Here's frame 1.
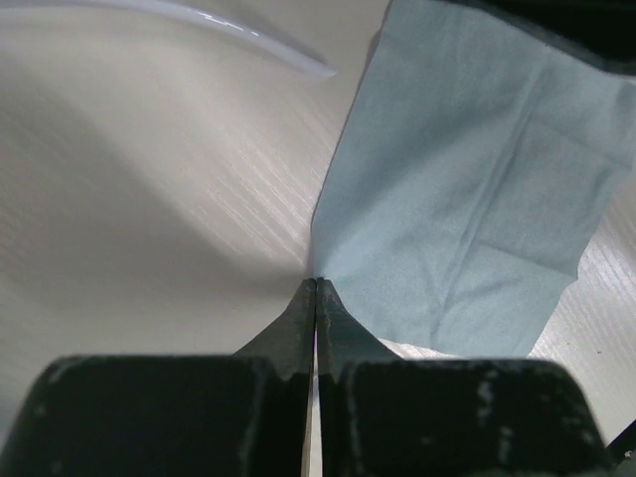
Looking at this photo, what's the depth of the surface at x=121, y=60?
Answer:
11.7 cm from the camera.
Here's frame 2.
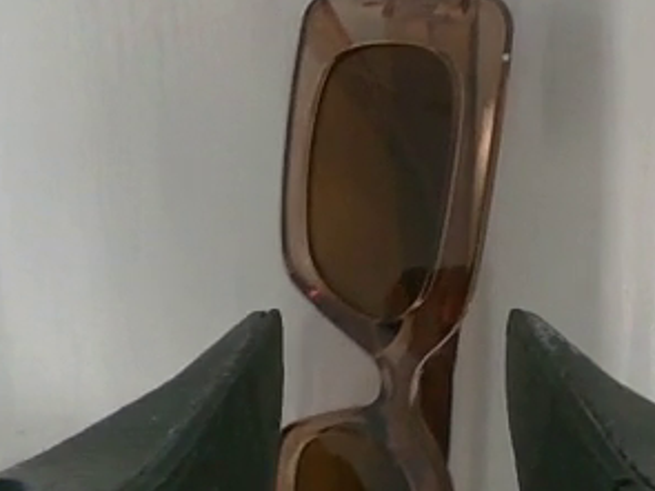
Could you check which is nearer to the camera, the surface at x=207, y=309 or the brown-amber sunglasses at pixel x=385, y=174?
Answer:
It looks like the brown-amber sunglasses at pixel x=385, y=174 is nearer.
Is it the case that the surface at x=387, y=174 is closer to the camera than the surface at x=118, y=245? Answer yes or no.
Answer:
Yes.
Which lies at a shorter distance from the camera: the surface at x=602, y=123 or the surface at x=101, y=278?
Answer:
The surface at x=602, y=123 is nearer the lens.
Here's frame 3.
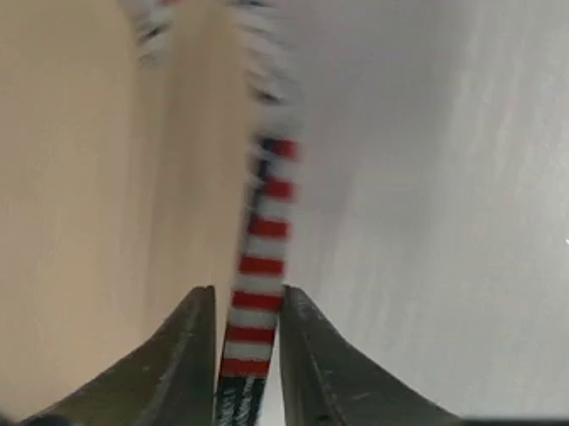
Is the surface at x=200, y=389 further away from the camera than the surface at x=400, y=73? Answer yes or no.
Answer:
No.
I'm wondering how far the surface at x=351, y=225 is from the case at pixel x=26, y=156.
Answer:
Best guess: 8.9 cm.
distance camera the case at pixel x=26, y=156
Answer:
Around 17.5 cm.
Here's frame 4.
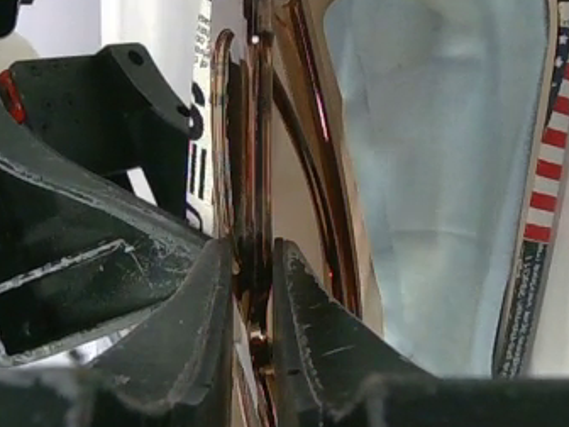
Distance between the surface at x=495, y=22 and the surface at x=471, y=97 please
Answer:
They're about 2.3 cm apart.
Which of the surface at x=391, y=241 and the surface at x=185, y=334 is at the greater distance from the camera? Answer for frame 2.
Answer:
The surface at x=185, y=334 is deeper.
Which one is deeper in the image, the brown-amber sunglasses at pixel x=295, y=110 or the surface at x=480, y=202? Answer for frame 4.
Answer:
Farther: the surface at x=480, y=202
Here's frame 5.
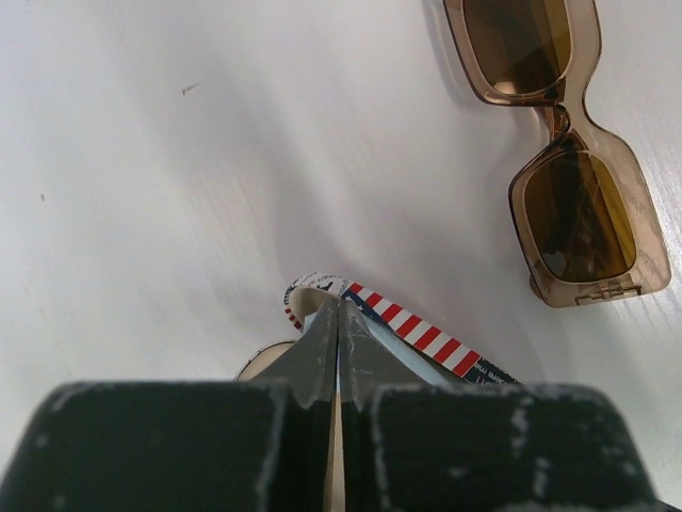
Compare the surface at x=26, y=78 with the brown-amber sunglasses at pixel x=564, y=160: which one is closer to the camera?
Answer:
The nearer one is the brown-amber sunglasses at pixel x=564, y=160.
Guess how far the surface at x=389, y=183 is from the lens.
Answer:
18.8 cm.
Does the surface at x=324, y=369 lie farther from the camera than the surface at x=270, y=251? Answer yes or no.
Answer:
No.
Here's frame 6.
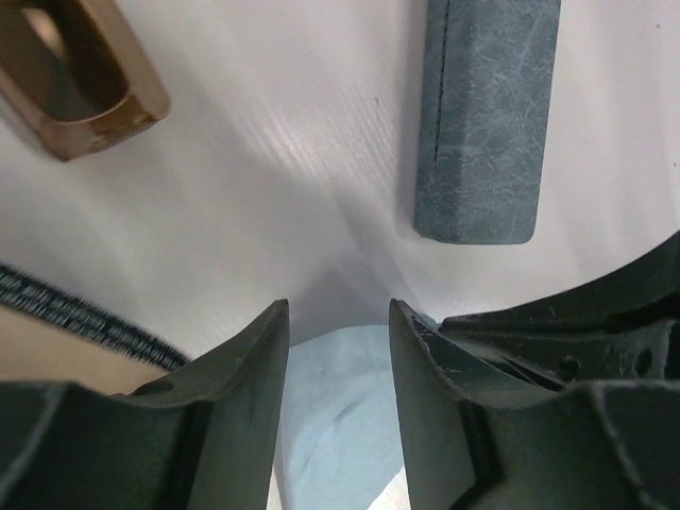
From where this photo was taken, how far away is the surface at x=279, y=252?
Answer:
I'd estimate 19.8 cm.
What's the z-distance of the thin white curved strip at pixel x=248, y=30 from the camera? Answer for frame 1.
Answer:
12.3 cm from the camera.
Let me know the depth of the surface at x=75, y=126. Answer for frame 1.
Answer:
I'd estimate 11.8 cm.
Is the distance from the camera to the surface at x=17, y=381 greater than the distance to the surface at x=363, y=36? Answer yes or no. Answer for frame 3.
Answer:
Yes.
